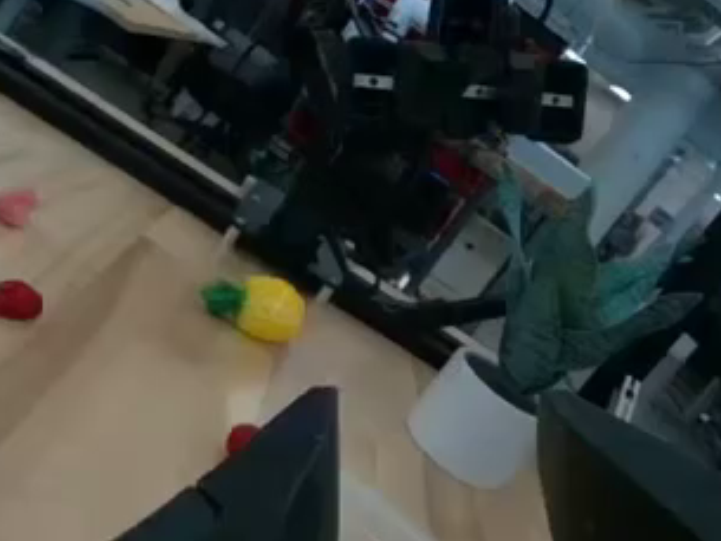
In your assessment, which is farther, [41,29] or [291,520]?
[41,29]

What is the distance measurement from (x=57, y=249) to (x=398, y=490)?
0.941 ft

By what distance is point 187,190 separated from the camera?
758 millimetres

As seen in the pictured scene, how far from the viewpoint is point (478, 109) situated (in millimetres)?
580

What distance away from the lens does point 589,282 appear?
1.870 feet

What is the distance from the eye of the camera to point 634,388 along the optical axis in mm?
802

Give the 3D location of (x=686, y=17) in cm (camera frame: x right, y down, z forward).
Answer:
(197.6, -153.0, 464.3)

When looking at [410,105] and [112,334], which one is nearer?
[112,334]

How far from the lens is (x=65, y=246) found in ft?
1.75

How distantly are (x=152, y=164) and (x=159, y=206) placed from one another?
60 mm

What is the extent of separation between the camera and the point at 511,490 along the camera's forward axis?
641 millimetres

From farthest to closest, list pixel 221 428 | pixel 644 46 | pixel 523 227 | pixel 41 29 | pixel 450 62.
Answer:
pixel 644 46 > pixel 41 29 > pixel 523 227 > pixel 450 62 > pixel 221 428

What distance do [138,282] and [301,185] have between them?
23.9 centimetres

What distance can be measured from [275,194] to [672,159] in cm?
451.3

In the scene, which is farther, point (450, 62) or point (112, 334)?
point (450, 62)

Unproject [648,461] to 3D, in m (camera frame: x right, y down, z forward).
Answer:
(0.031, 0.020, 0.080)

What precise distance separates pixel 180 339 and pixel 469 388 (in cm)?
22.5

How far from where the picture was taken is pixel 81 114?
0.75 metres

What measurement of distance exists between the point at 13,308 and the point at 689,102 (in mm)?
4959

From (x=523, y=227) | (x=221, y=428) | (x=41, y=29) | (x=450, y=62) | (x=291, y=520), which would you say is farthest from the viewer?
(x=41, y=29)

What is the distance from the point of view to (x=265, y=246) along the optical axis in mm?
758

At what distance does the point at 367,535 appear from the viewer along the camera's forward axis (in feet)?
1.24

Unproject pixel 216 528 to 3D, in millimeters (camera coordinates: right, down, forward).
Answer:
(-12, 22, 65)
